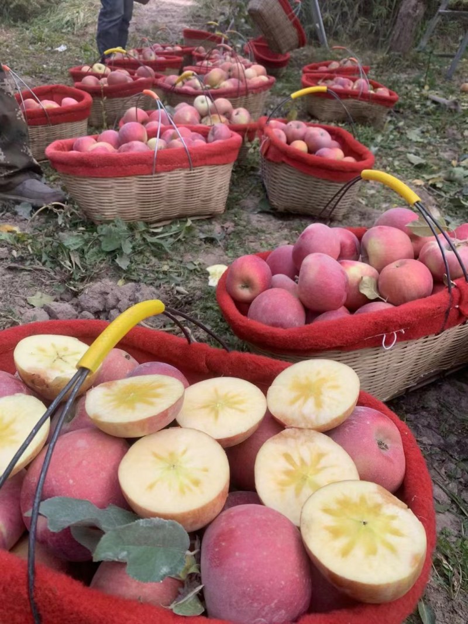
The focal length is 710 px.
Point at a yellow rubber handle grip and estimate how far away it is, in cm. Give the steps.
Position in the image: (118, 332)
Edge pixels: (76, 367), (158, 299)
Apparent span = √((158 − 76)² + (367 − 299)²) = 107 px
Real span ≈ 7.9 cm
Depth = focal length × real span ÷ apparent span = 710 × 7.9 ÷ 107 = 52.4 cm
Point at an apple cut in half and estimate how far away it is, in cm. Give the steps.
Position in the image: (364, 540)
Edge pixels: (312, 495), (412, 585)
Apparent span = √((412 − 312)² + (585 − 495)²) = 135 px
Real span ≈ 9.5 cm
Depth = focal length × real span ÷ apparent span = 710 × 9.5 ÷ 135 = 50.0 cm
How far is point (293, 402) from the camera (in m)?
0.576
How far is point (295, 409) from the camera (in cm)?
57.2
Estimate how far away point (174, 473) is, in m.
0.524
